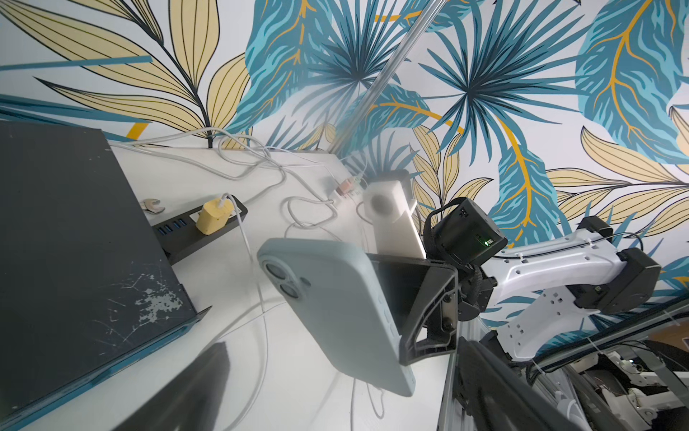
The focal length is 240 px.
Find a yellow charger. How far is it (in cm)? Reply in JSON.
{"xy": [219, 208], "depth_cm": 36.4}
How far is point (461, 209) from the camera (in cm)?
27.8
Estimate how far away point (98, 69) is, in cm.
33.9
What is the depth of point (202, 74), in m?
0.45
